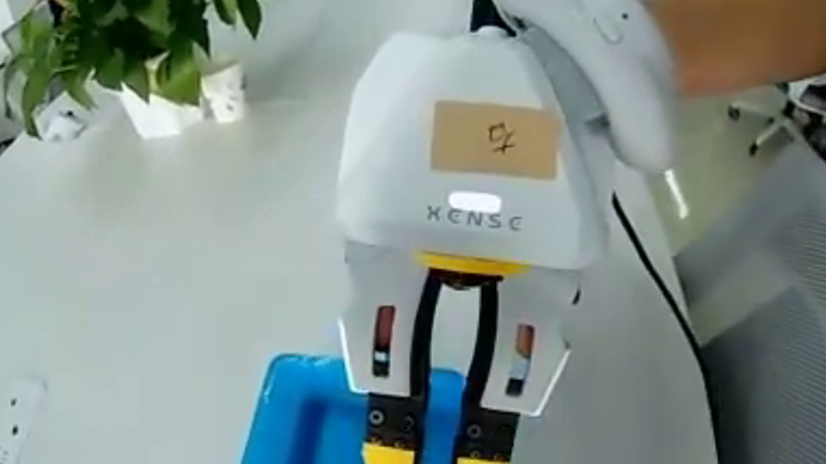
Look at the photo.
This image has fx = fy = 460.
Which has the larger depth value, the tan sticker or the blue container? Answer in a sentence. The blue container is the more distant one.
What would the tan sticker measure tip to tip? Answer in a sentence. It comes to about 25mm.
